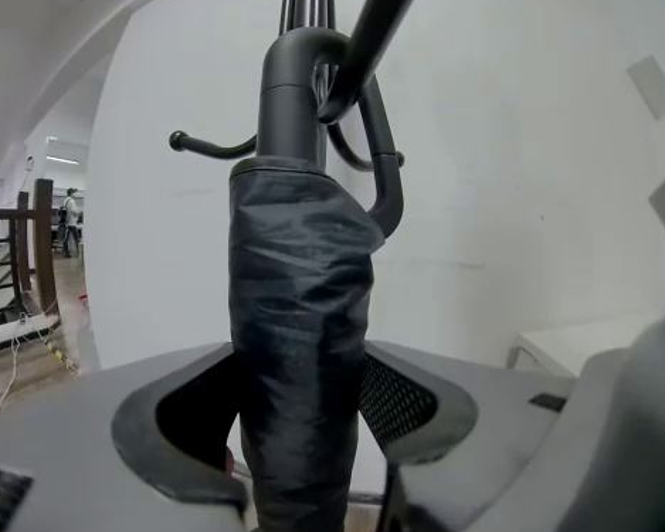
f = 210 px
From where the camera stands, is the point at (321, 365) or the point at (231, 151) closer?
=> point at (321, 365)
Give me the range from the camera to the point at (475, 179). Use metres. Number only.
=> 0.400
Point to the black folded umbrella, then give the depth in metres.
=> (297, 366), 0.082 m
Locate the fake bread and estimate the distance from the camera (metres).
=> No fake bread visible.
